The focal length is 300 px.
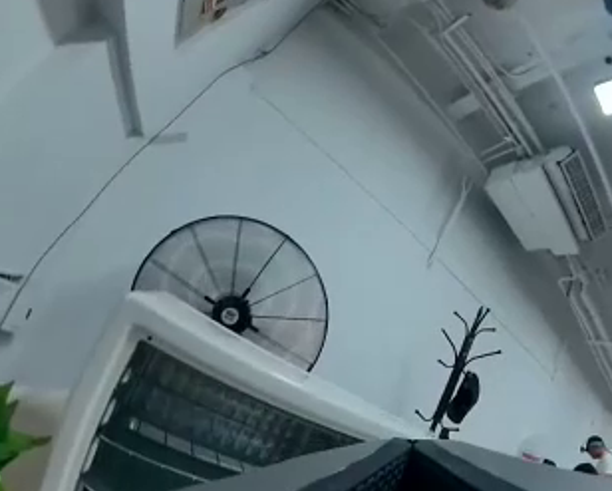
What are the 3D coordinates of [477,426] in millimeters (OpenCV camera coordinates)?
(1420, 1611, 2027)

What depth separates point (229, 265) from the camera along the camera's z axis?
4.095ft

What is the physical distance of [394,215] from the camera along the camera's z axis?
2.006 metres

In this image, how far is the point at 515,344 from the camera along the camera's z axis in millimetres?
2304

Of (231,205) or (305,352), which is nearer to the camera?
(305,352)

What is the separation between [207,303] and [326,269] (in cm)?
77.7

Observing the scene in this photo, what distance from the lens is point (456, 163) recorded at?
2.256 m

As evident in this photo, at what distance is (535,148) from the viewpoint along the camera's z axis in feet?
6.020

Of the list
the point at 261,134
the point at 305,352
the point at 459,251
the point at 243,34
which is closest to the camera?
the point at 305,352

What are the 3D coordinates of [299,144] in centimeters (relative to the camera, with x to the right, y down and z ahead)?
(-5.8, -60.8, 184.4)

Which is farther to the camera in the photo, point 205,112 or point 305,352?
point 205,112

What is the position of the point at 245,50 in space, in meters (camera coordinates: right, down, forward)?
(-0.396, -1.092, 1.654)

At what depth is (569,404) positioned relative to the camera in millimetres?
2590

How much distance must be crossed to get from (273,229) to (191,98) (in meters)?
0.890

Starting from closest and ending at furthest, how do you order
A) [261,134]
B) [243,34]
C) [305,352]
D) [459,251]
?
[305,352] < [243,34] < [261,134] < [459,251]

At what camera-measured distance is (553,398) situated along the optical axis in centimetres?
246.1

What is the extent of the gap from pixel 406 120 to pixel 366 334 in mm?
1603

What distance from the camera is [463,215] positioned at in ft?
7.335

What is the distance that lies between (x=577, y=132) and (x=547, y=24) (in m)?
0.925

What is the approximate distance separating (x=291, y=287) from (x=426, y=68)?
2008mm

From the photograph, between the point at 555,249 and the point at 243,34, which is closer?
the point at 243,34

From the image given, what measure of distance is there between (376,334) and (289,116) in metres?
1.469

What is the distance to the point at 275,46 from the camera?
1853 millimetres
